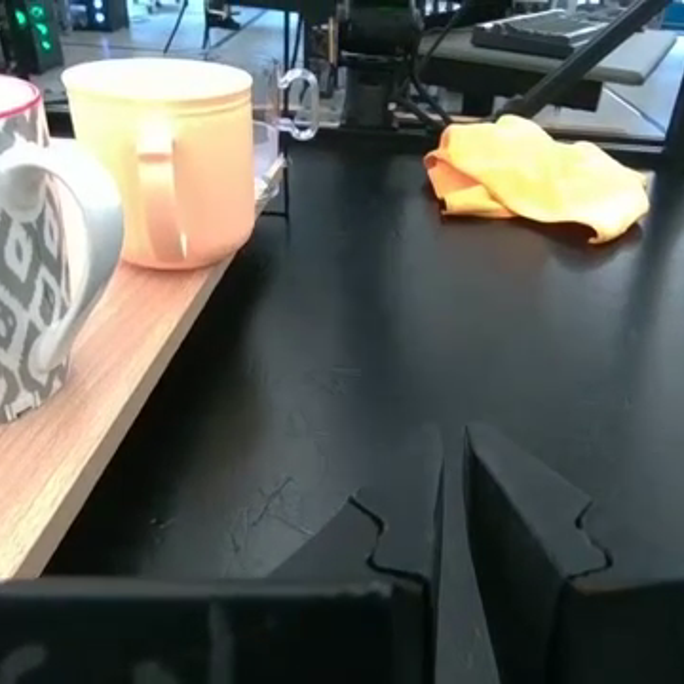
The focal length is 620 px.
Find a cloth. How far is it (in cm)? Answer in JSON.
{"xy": [502, 171], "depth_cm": 55.3}
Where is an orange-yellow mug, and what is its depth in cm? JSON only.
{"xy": [160, 111], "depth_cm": 26.0}
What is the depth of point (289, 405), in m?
0.307
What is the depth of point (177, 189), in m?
0.276
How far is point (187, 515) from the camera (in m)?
0.245
